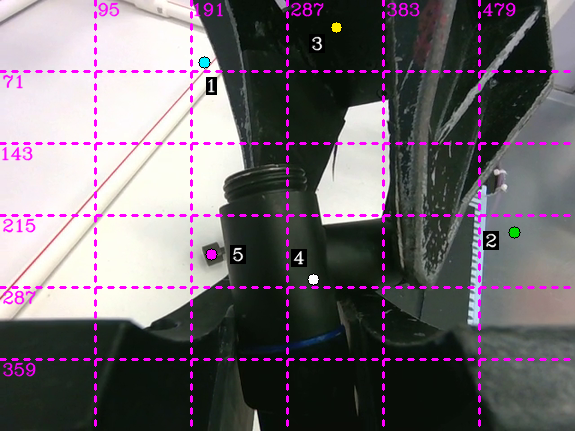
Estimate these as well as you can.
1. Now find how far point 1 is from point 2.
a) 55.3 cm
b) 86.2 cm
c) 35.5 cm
a
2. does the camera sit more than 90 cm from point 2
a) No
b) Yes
a
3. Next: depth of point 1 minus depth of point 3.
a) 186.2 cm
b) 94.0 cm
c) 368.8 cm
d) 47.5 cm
d
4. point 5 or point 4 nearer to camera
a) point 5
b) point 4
b
